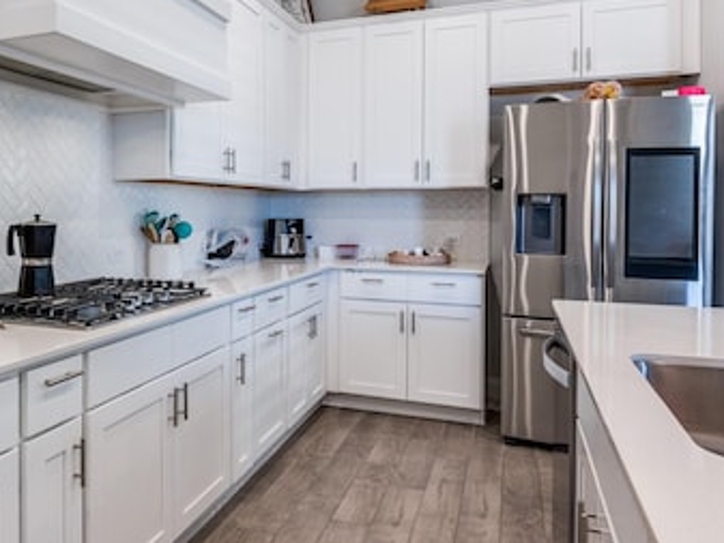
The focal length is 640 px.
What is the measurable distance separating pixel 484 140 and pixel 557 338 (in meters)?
2.03

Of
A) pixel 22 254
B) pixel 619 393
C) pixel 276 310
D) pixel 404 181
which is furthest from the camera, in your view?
pixel 404 181

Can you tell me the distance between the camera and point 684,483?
858 mm

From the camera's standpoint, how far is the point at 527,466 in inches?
130

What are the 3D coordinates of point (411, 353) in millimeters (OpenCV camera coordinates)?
(255, 456, 3803)

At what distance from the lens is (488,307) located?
415 cm

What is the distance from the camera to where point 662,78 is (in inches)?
145

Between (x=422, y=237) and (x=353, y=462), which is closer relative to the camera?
(x=353, y=462)

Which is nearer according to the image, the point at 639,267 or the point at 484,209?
the point at 639,267

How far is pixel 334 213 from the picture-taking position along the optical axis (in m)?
4.49

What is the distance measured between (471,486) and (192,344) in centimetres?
151

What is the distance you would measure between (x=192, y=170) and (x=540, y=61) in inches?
82.5

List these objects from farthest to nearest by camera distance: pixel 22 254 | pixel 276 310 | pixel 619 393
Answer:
pixel 276 310 > pixel 22 254 > pixel 619 393

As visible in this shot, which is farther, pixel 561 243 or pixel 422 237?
pixel 422 237

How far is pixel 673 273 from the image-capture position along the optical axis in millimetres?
3302

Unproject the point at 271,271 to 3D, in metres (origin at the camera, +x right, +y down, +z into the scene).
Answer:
(-0.51, 0.00, 3.49)

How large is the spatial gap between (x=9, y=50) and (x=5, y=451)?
1087mm

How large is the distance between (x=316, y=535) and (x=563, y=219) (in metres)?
1.95

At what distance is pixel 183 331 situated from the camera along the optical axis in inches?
83.0

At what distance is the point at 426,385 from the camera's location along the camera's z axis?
3808 millimetres

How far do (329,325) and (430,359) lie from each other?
61cm

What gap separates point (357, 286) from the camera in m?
3.84

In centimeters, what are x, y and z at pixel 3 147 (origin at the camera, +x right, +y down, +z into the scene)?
(-123, -43, 201)
